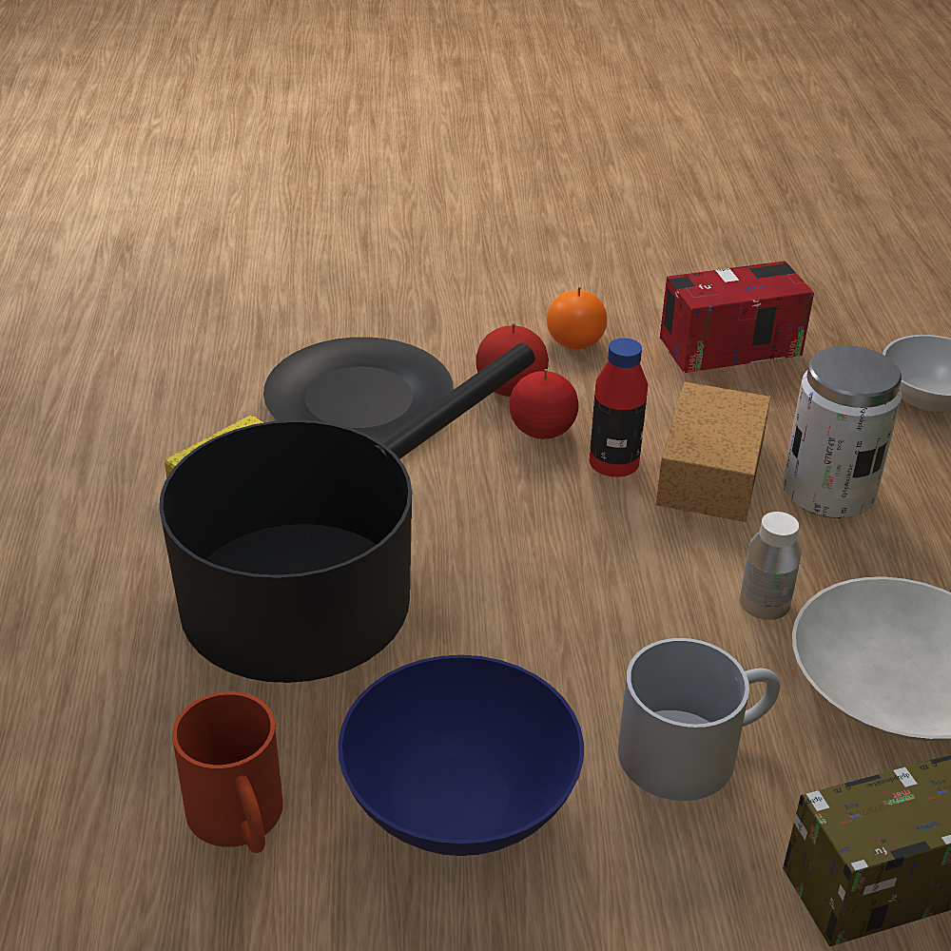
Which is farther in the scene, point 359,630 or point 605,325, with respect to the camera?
point 605,325

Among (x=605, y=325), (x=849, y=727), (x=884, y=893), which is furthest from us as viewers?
(x=605, y=325)

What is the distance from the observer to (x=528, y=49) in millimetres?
2176

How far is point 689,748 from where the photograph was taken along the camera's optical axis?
1.002 meters

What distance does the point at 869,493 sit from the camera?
1.282 meters

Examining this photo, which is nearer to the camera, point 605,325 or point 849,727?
point 849,727

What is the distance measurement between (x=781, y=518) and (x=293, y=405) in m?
0.508

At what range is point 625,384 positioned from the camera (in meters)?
1.280

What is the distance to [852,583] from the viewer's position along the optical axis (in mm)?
1177

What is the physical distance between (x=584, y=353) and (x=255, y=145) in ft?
2.110

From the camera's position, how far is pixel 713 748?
3.303ft

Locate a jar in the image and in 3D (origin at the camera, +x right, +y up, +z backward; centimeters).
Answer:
(842, 431), at (31.9, 3.8, -123.1)

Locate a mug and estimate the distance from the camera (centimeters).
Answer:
[230,787], 96.0 centimeters

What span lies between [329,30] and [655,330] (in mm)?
967

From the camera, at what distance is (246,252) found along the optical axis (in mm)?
1666

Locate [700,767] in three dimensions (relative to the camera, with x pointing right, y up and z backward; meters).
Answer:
(0.161, -0.210, -1.016)

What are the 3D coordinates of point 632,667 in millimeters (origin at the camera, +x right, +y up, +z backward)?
(115, -140, -1036)

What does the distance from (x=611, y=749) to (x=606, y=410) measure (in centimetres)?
34.9

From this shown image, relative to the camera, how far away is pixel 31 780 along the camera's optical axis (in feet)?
3.417
